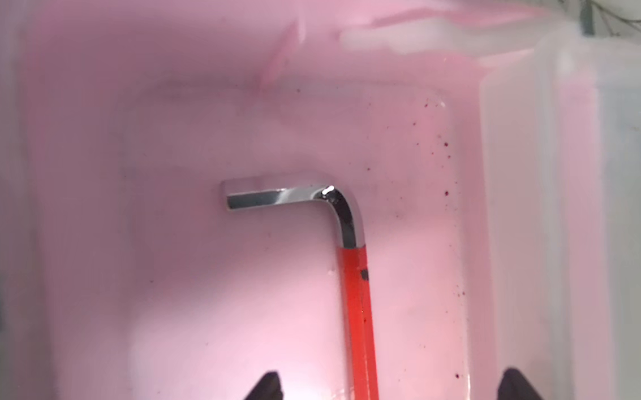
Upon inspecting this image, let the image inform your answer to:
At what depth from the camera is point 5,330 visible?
13.3 centimetres

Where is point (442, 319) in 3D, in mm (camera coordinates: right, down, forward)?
(59, 53, 178)

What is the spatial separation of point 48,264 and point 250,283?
0.06 m

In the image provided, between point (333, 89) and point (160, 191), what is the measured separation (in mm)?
72

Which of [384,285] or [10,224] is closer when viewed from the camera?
[10,224]

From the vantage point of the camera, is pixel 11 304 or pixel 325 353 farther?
pixel 325 353

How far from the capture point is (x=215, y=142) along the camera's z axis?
0.14m

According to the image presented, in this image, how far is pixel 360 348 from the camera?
0.16 meters

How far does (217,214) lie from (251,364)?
5.3 cm

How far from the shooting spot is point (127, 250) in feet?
0.46

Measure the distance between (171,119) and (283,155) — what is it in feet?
0.13

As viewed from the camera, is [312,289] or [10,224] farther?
[312,289]

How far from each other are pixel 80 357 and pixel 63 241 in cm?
3.5

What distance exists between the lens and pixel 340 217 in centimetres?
15.9

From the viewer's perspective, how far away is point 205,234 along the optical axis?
5.63 inches

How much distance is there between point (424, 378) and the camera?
0.17 meters

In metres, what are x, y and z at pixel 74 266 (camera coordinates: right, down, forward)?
(-0.074, 0.019, 0.136)

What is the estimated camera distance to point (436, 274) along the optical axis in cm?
17.6

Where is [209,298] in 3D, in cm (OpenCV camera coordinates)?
(-3.7, 3.2, 14.5)

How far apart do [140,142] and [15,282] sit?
0.166 feet

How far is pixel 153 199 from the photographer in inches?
5.46
